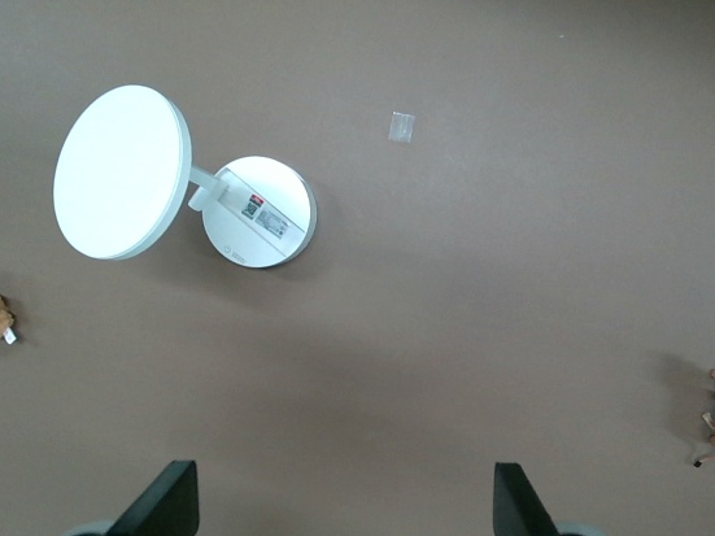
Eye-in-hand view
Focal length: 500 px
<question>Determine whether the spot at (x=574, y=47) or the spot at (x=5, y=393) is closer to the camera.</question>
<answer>the spot at (x=574, y=47)</answer>
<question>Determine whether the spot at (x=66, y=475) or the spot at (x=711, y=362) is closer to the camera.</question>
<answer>the spot at (x=711, y=362)</answer>
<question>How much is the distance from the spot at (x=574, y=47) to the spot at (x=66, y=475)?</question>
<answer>~769mm</answer>
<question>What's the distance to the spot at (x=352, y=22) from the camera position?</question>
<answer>~551mm</answer>
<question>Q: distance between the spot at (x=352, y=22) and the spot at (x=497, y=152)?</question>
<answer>~211mm</answer>
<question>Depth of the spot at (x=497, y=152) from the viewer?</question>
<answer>~544mm</answer>
